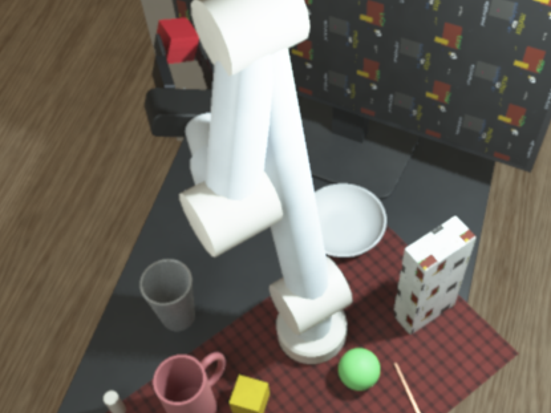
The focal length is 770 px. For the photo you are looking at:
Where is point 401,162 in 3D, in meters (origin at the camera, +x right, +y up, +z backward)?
(0.207, 0.071, -1.267)

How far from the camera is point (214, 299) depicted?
1.157m

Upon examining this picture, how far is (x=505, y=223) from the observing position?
2.023m

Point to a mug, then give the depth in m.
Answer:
[182,385], 1.064 m

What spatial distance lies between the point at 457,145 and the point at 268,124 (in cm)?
49.0

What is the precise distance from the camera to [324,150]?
1289 millimetres

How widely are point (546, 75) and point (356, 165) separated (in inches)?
14.40

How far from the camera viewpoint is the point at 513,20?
0.946 meters

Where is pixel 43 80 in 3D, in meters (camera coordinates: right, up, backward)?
(-0.719, 0.389, -2.400)

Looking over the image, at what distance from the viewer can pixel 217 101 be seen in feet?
2.430

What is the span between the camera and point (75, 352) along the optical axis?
1886 millimetres

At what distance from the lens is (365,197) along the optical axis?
121.6 centimetres

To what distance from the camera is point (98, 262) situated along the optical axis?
202.6 cm
